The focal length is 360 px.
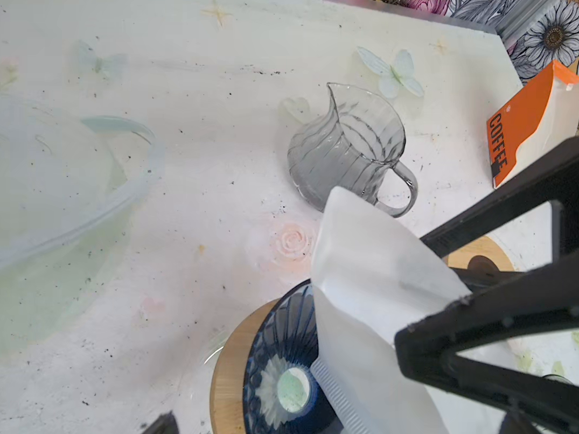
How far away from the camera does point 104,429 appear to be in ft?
0.883

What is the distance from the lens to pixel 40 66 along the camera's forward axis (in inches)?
13.84

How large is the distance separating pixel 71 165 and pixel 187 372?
0.184 metres

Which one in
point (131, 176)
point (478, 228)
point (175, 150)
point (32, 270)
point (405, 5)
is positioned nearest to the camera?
point (478, 228)

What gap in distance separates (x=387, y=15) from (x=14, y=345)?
0.595 m

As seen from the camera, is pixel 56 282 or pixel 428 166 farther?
pixel 428 166

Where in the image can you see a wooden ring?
(227, 410)

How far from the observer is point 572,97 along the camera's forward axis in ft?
1.488

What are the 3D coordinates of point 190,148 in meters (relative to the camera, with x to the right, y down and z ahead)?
(-0.092, -0.061, 0.370)

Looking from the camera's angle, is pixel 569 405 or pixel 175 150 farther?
pixel 175 150

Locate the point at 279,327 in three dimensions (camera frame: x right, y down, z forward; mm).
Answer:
(-4, 48, 170)

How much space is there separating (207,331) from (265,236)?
98mm

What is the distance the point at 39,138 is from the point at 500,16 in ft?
2.682

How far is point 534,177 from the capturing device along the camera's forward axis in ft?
0.375

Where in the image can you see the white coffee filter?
(375, 277)

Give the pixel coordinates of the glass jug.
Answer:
(350, 147)

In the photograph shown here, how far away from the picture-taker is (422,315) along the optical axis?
0.378ft

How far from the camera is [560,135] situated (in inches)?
18.00

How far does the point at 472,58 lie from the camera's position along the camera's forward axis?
62.4 centimetres

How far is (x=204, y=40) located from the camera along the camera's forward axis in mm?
425
